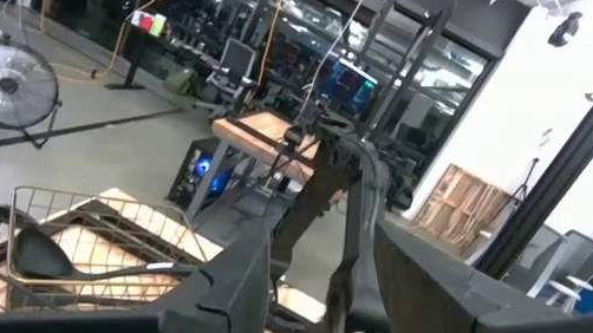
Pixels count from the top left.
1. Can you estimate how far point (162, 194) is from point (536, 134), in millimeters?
4399
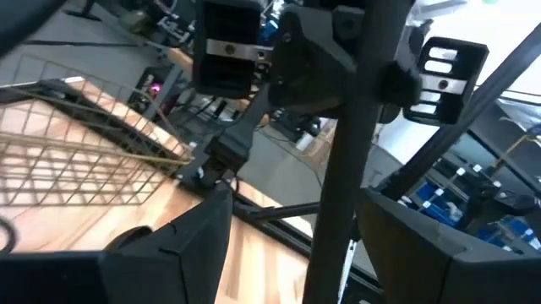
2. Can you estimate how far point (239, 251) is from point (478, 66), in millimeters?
482
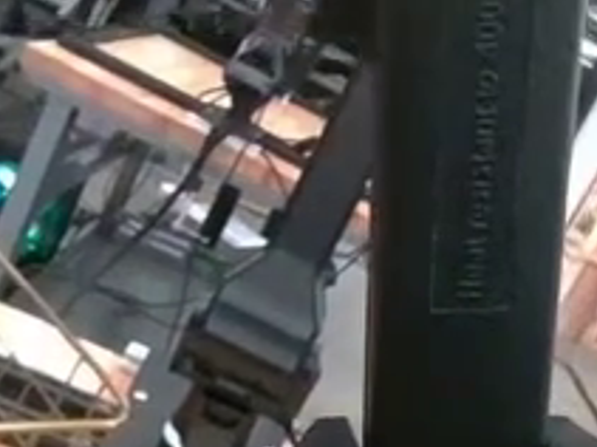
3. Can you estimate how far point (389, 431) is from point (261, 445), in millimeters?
561
